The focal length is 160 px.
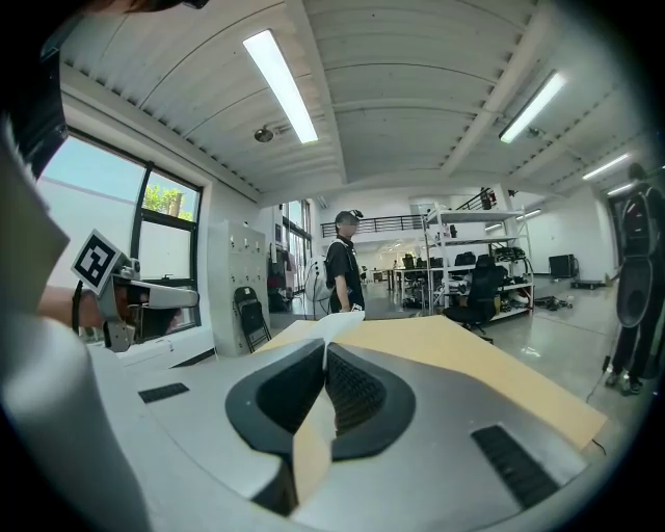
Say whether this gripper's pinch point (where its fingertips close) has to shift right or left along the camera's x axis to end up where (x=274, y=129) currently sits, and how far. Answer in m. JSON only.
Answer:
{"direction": "left", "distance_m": 0.657}

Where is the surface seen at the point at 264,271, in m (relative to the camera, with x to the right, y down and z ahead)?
(-1.094, 0.119, 2.498)

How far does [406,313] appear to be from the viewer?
7.836ft

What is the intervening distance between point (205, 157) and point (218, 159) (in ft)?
0.702

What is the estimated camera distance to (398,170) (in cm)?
246.3

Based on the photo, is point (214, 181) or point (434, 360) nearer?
point (434, 360)

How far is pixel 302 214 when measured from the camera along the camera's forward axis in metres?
5.110

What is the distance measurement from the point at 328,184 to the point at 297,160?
707 mm

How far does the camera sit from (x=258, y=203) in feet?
9.763

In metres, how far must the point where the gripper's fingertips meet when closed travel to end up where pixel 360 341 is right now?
0.690

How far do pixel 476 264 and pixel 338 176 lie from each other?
101.58 inches

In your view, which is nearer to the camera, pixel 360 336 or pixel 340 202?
pixel 360 336

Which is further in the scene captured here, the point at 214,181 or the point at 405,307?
the point at 405,307

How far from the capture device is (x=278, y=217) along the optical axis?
3.855 m

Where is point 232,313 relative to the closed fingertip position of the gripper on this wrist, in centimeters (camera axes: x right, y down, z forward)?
(-122.1, 55.8, 163.5)

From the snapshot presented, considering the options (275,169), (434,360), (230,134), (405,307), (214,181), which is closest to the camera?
(434,360)

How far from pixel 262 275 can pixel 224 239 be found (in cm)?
85.3

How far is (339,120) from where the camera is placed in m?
1.447

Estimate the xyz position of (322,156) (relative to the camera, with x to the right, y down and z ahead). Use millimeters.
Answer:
(-116, -1627, 2092)

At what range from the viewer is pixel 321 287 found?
1351mm

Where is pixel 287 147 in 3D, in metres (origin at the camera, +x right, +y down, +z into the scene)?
(-0.589, -1.612, 1.824)

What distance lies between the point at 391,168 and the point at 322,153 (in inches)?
49.46

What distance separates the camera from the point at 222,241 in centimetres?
179.1

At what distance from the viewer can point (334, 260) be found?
1.243 metres

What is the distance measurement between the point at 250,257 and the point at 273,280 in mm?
1000

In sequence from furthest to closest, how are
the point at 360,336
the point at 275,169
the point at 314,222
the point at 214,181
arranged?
the point at 314,222
the point at 275,169
the point at 214,181
the point at 360,336

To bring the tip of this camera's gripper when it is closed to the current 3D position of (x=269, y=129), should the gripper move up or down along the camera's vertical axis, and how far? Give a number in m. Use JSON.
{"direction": "up", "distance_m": 1.670}
